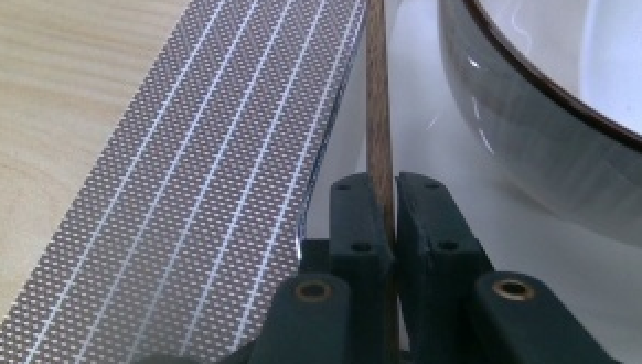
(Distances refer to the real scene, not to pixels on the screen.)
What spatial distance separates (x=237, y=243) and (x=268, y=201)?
1.5 centimetres

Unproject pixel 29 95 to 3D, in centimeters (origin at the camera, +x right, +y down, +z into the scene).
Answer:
(-10.1, -3.0, 17.1)

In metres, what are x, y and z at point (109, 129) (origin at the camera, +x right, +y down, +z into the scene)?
(-0.070, -0.017, 0.161)

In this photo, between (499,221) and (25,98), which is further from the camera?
(25,98)

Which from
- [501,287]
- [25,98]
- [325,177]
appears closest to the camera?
[501,287]

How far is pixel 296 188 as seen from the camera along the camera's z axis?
14.4 centimetres

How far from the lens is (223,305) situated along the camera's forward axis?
12.9 centimetres

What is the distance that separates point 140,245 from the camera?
0.456 feet

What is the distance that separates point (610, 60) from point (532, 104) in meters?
0.06

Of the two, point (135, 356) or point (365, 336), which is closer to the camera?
point (365, 336)

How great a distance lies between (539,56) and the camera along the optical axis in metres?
0.12

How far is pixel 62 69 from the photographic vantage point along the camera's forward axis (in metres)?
0.18

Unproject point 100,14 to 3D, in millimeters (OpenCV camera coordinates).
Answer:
(-85, -65, 188)

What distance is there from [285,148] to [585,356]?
0.11 m

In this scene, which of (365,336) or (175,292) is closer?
(365,336)

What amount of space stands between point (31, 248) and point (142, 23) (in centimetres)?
9.1

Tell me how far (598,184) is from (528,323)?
0.03 m

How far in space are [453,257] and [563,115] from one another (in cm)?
2.8

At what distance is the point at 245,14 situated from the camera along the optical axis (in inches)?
7.14

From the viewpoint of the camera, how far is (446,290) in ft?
0.25

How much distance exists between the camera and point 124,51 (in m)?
0.18

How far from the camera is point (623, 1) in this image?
0.12m

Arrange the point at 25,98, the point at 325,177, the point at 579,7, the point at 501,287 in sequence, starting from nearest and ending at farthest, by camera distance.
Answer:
1. the point at 501,287
2. the point at 579,7
3. the point at 325,177
4. the point at 25,98
